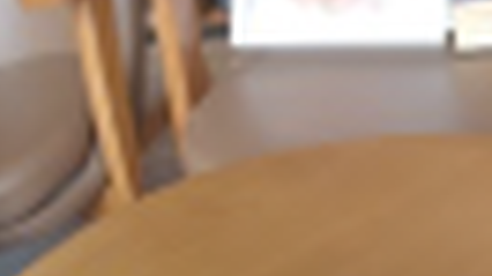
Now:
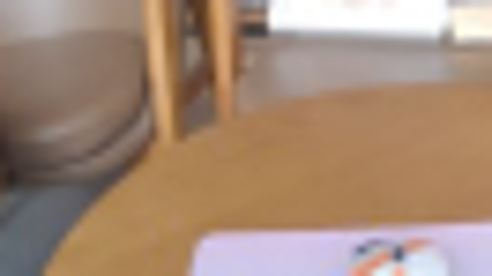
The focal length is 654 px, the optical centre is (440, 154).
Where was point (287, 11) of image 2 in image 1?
[254, 23]
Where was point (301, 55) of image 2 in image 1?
[274, 77]
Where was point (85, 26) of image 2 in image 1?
[43, 50]
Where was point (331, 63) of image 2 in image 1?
[306, 87]
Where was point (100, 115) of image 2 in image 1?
[35, 168]
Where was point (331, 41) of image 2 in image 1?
[309, 56]
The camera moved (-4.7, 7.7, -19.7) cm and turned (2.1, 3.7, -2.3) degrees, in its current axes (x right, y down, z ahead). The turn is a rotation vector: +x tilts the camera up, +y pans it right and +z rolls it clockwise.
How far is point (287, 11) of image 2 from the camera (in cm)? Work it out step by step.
Match in image 1: (254, 23)
Lens distortion: too large to triangulate
Estimated depth ≈ 103.4 cm
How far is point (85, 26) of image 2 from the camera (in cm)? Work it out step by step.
Match in image 1: (43, 50)
Lens distortion: too large to triangulate
Estimated depth ≈ 109.8 cm
